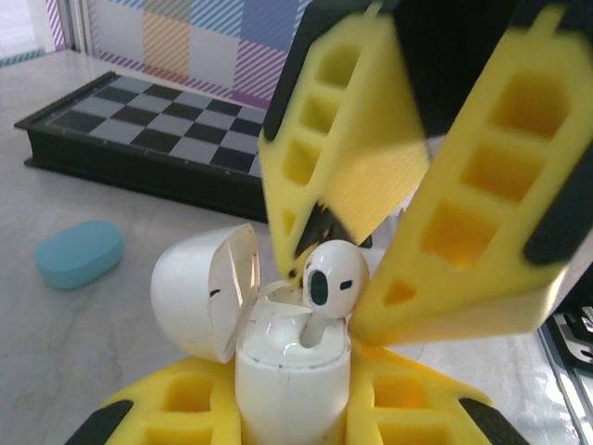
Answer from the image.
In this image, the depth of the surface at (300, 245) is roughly 8.3 cm.
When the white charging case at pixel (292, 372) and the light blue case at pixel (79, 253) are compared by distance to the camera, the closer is the white charging case.
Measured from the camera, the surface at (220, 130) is 41.2 cm away.
